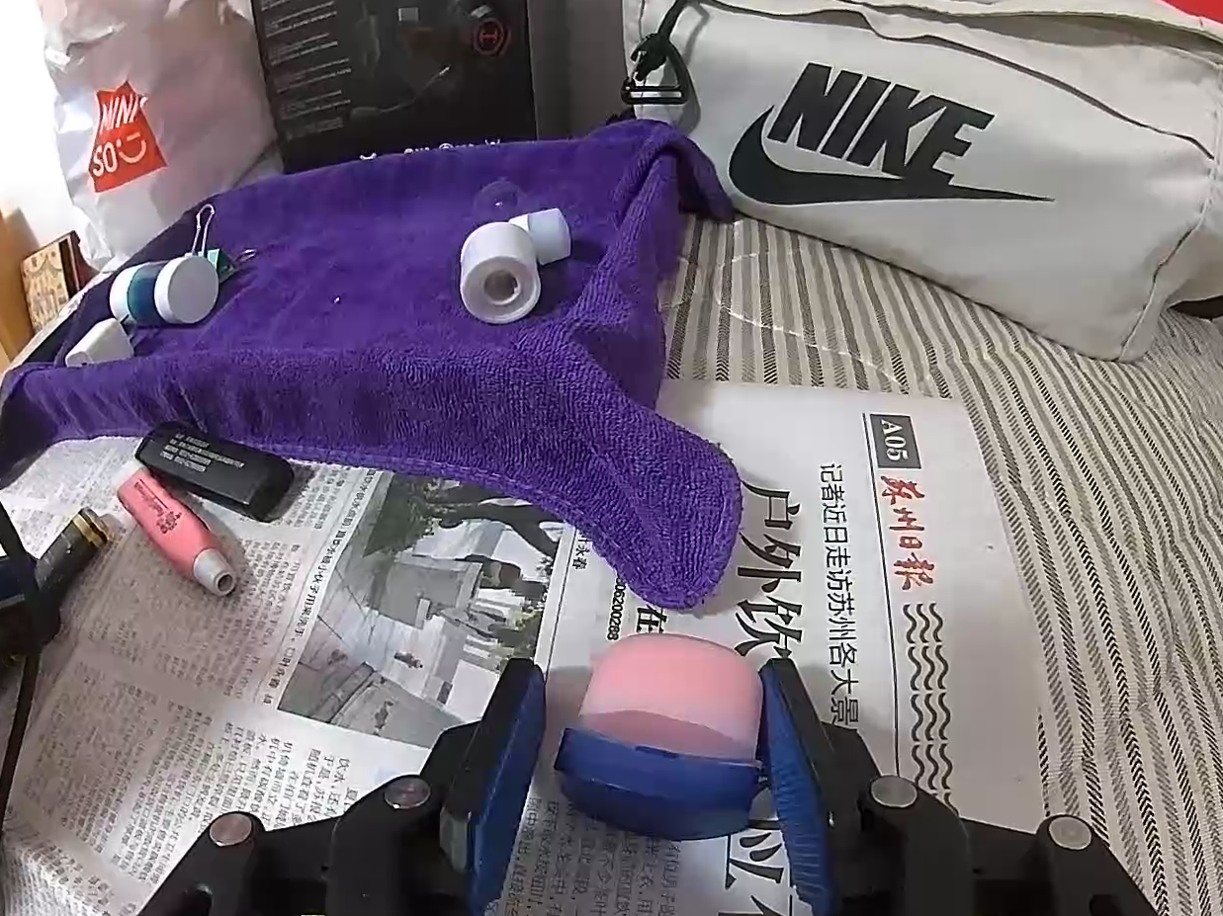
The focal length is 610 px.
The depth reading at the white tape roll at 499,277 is 20 centimetres.
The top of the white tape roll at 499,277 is 3 centimetres above the bed.
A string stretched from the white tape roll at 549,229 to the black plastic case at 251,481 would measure 15 centimetres.
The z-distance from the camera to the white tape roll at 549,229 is 22 centimetres.
